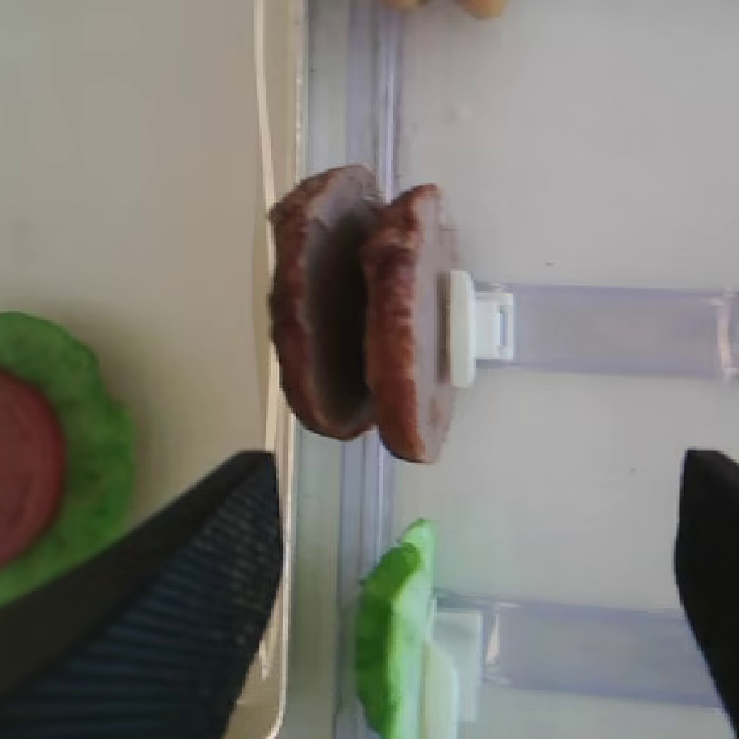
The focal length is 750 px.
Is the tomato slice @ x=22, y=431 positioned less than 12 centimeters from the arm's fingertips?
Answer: no
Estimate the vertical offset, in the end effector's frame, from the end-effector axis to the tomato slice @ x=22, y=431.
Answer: down: 7.0 centimeters
